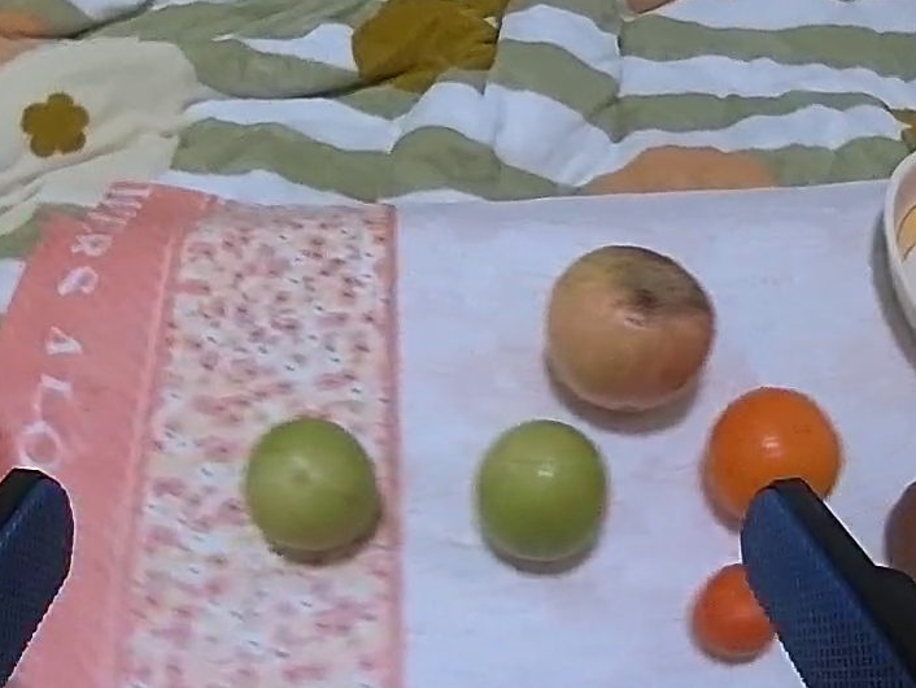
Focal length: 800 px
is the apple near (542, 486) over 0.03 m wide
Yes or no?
Yes
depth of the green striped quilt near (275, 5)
0.832 m
